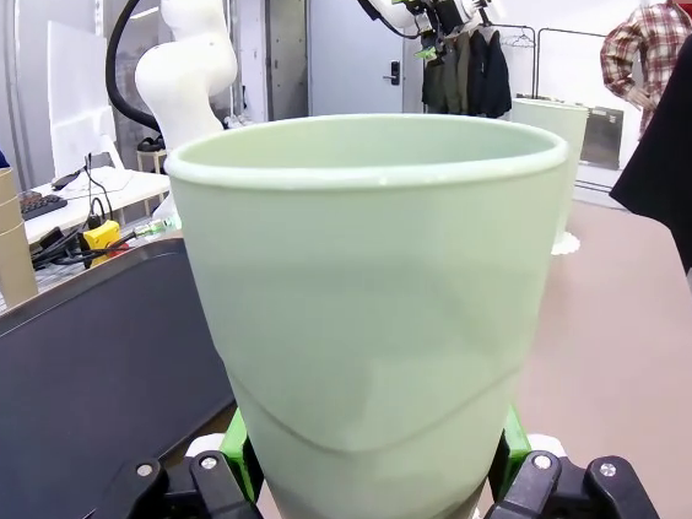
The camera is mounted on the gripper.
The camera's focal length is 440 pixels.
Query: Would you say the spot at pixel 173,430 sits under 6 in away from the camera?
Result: no
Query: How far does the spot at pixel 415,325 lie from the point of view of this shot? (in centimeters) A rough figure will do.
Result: 6 cm
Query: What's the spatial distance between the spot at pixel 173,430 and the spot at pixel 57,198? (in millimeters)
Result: 1047 mm
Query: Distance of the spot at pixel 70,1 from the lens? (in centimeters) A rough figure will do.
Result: 201 cm
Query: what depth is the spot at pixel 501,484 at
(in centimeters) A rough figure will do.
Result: 10 cm
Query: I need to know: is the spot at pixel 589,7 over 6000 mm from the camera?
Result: no
